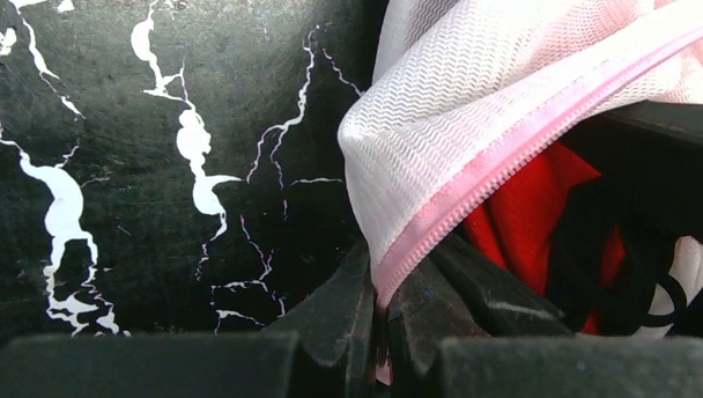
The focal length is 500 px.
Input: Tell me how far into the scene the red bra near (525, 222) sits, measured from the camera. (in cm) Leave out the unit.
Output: 14.0
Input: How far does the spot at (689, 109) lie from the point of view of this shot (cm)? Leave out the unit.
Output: 11.4
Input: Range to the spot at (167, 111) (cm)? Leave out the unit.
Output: 13.0
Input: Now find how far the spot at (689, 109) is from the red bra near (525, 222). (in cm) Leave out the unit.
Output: 5.0
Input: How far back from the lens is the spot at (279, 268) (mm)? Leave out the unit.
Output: 153
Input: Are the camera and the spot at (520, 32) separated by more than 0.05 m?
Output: Yep.
